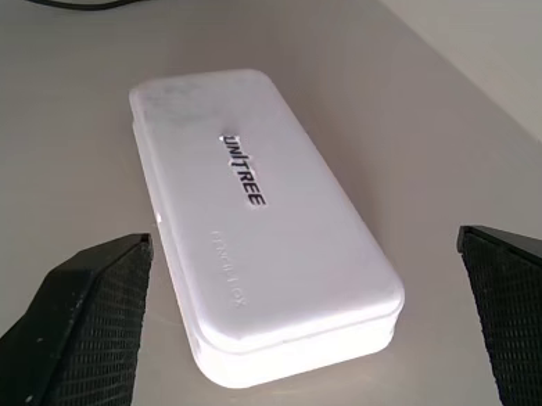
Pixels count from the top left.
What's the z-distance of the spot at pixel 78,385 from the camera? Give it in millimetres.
66 millimetres.
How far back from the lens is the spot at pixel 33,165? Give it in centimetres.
31.5 centimetres.
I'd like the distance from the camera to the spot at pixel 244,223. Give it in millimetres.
245 millimetres.
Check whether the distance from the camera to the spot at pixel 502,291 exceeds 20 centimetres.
No.
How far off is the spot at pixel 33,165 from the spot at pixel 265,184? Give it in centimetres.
14.5 centimetres.
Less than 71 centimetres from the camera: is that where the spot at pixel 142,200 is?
Yes.
